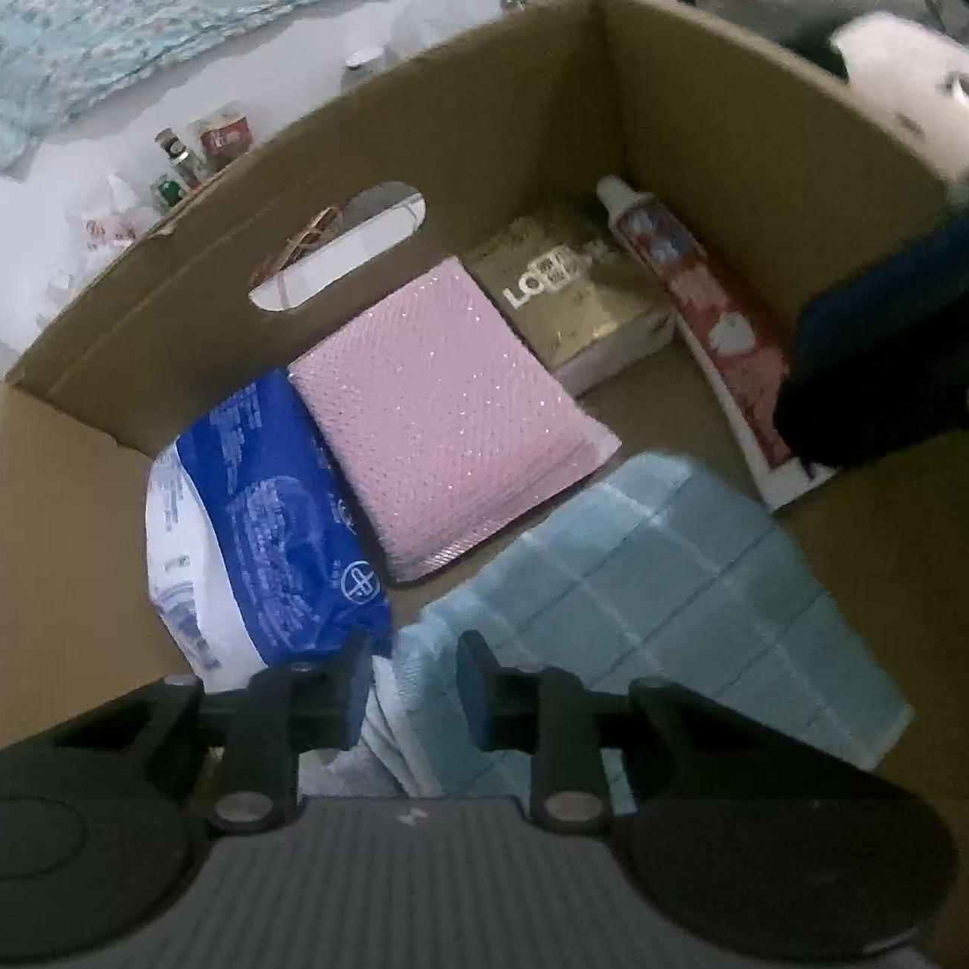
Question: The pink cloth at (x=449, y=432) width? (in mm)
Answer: 76

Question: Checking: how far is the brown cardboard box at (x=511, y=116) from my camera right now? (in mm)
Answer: 169

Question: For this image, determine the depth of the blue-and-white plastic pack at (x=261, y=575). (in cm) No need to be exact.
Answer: 17

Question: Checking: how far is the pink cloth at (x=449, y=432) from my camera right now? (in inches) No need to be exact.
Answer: 7

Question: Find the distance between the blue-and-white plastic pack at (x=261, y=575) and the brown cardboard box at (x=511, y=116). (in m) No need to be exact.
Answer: 0.19

